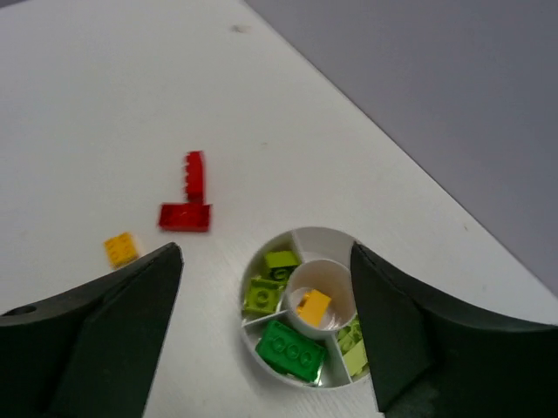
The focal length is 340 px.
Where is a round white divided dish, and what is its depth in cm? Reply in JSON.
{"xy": [301, 252], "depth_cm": 35.3}
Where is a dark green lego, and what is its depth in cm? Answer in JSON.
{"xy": [291, 353], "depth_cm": 30.7}
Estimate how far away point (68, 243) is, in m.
0.417
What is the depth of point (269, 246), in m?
0.343
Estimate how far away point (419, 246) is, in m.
0.449
